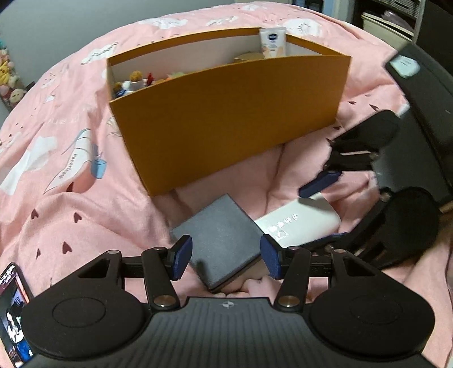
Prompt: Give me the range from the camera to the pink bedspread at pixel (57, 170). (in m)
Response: The camera is separated from the pink bedspread at pixel (57, 170) by 0.222 meters.

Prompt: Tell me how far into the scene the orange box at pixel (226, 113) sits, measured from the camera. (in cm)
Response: The distance from the camera to the orange box at pixel (226, 113) is 18.9 centimeters.

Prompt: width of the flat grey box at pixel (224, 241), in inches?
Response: The flat grey box at pixel (224, 241) is roughly 2.7 inches across.

